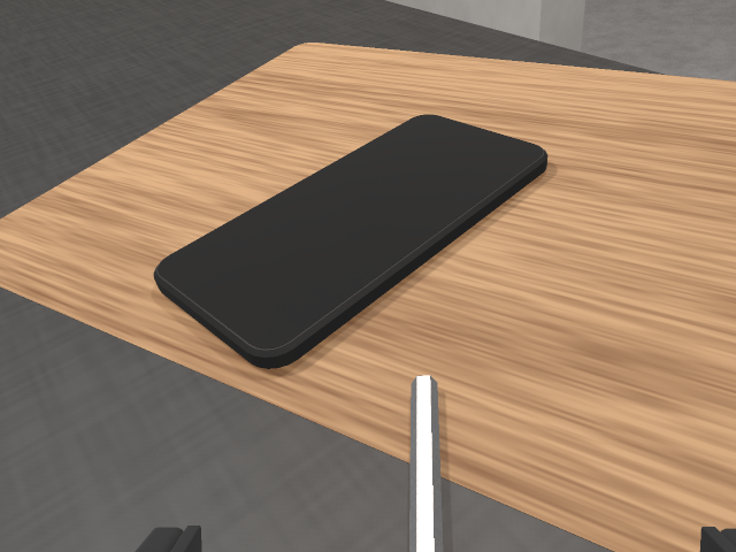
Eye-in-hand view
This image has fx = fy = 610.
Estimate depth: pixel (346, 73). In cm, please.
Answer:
Depth: 36.7 cm.
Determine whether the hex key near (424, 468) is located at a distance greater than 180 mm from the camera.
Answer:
No
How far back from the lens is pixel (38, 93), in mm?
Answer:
401 mm or so.
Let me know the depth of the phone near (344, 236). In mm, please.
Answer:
That's 219 mm.
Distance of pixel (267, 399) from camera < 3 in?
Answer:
No
